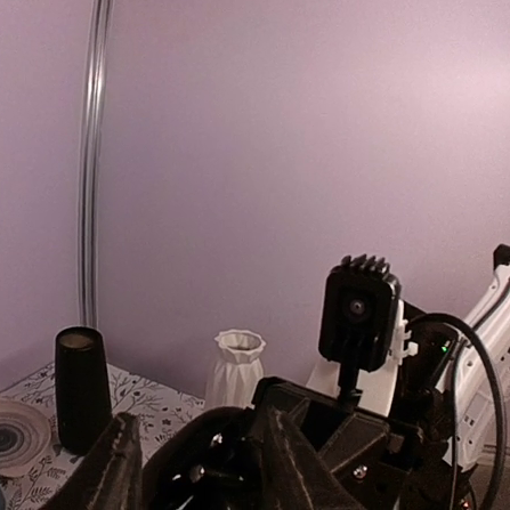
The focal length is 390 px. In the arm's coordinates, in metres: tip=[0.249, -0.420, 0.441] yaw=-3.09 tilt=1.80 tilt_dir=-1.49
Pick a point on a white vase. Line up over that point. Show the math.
White vase: at (235, 375)
Where the gripper would land: (190, 501)
Offset right in the image ≈ 0.070 m
Offset up in the image ≈ 0.379 m
Image right, in the arm's axes = (cos(yaw), sin(yaw)) = (cos(-3.09), sin(-3.09)) = (-0.999, -0.052)
Image up, in the arm's axes = (-sin(yaw), cos(yaw)) = (0.052, -0.999)
Move = offset right × image right + offset up × image up = 0.070 × (-0.999, -0.052) + 0.379 × (0.052, -0.999) = (-0.050, -0.382) m
Goal = tip + move = (0.249, -0.420) + (-0.050, -0.382) = (0.199, -0.802) m
Distance to move = √((-0.050)² + (-0.382)²) = 0.385 m
Lined up before moving (within 0.02 m)? 0.385 ≥ 0.02, so no
